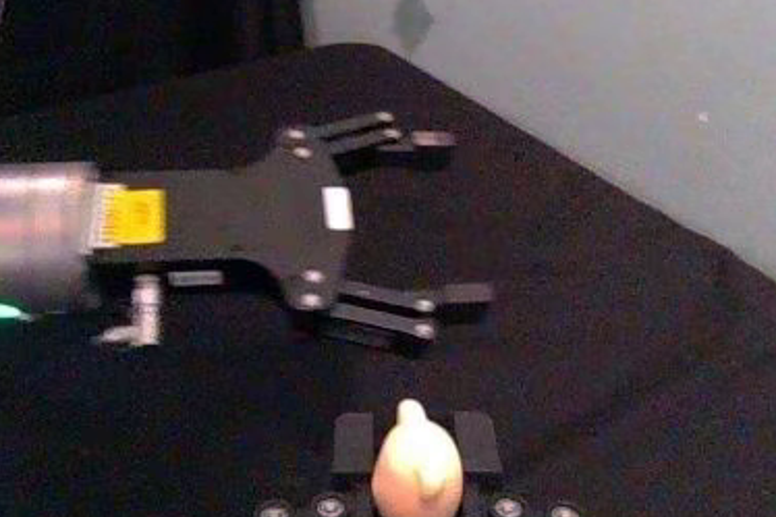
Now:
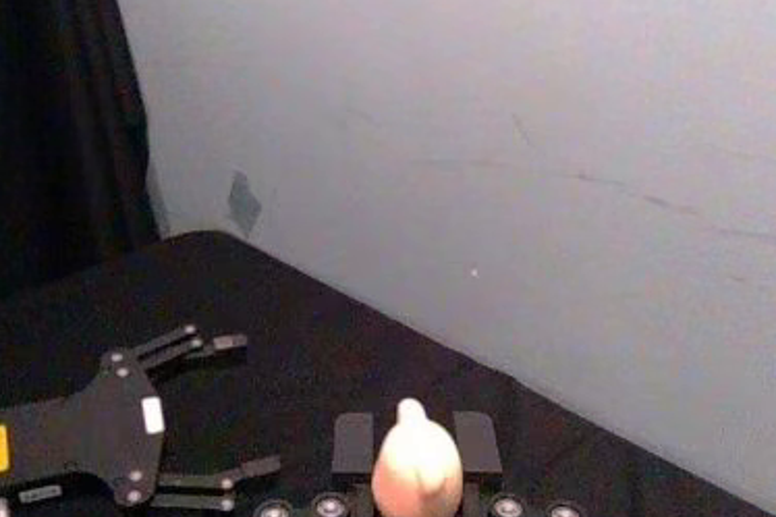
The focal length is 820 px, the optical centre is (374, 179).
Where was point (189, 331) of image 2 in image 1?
[384, 118]
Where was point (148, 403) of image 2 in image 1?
[331, 194]
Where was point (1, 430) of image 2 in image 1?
[156, 195]
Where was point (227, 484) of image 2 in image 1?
[425, 306]
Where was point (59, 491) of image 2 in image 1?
[219, 278]
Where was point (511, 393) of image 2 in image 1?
[726, 268]
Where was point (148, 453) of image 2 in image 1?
[329, 253]
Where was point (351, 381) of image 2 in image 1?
[529, 223]
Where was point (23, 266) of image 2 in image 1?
[162, 57]
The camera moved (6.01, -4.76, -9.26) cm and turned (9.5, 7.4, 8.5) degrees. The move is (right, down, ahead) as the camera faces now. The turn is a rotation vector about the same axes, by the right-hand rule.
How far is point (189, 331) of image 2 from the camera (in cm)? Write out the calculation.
In image 1: (384, 118)
Lens distortion: small
Corrected for the turn = (384, 118) rotated by (-9.5, -7.4, -8.5) degrees = (279, 261)
Shift in x = 279 - 189 = 90 px
Pixels from centre = 279 - 374 = -95 px
Depth = (focal length · move right - pixels from centre · move ahead) / shift = (820 · 6.01 - (-95) · (-9.26)) / 90 = (4928.2 - 879.7) / 90 = 4048.5 / 90 = 45.0 cm
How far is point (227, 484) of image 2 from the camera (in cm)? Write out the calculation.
In image 1: (425, 306)
Lens distortion: small
Corrected for the turn = (425, 306) rotated by (-9.5, -7.4, -8.5) degrees = (348, 448)
Shift in x = 348 - 227 = 121 px
Pixels from centre = 348 - 374 = -26 px
Depth = (focal length · move right - pixels from centre · move ahead) / shift = (820 · 6.01 - (-26) · (-9.26)) / 121 = (4928.2 - 240.76) / 121 = 4687.44 / 121 = 38.7 cm
